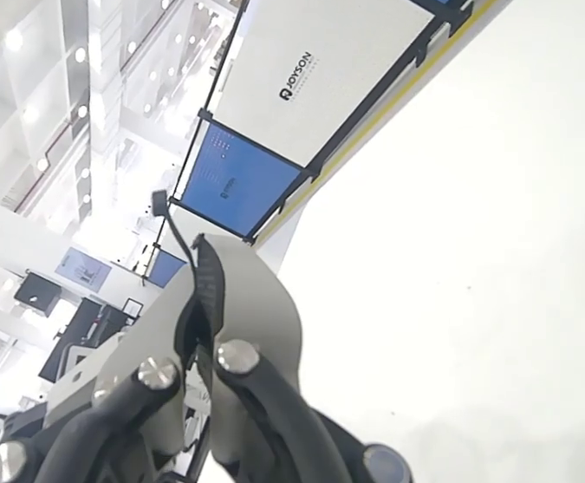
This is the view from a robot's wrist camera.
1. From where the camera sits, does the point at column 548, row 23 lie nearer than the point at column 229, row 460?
No.
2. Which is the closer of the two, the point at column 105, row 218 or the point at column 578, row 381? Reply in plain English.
The nearer one is the point at column 578, row 381.
